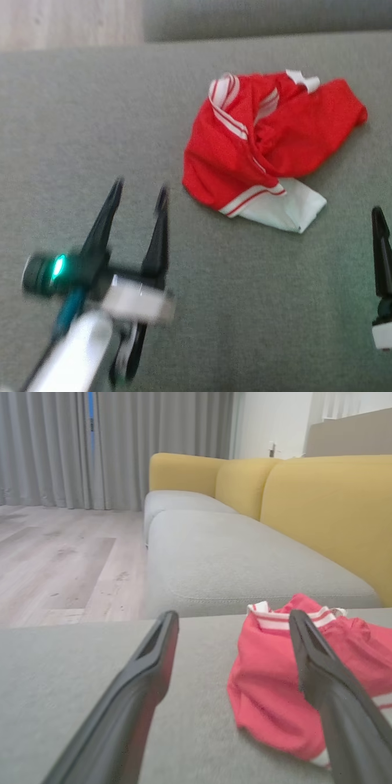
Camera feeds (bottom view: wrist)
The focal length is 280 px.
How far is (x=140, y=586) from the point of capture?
142.3 centimetres

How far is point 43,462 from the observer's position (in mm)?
3167

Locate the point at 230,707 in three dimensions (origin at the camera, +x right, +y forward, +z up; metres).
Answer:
(0.029, 0.236, -0.102)

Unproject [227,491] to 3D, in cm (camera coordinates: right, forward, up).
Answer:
(24.7, 223.4, 75.9)

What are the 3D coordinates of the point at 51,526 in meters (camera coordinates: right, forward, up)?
(-1.164, 2.453, 0.501)

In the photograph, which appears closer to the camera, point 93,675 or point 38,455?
point 93,675

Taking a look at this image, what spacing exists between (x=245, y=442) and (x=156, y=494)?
1223mm

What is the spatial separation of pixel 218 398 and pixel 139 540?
6.839ft

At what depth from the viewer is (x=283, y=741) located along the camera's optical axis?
0.189 meters

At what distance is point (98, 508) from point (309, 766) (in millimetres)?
3578

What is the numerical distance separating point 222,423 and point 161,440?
2.338ft

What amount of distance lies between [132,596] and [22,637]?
959 millimetres

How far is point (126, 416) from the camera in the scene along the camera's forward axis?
310.7 cm

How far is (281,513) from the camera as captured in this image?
1.311 metres

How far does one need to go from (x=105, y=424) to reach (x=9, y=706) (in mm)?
3487

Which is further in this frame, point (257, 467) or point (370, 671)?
point (257, 467)

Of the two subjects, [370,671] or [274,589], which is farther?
[274,589]

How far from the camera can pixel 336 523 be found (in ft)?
2.930

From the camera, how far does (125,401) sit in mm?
3049

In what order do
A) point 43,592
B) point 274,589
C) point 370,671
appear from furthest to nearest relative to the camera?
point 43,592, point 274,589, point 370,671

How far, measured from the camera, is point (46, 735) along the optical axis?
8.43 inches

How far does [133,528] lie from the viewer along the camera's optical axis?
259.2cm

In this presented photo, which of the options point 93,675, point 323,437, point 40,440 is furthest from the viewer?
point 40,440
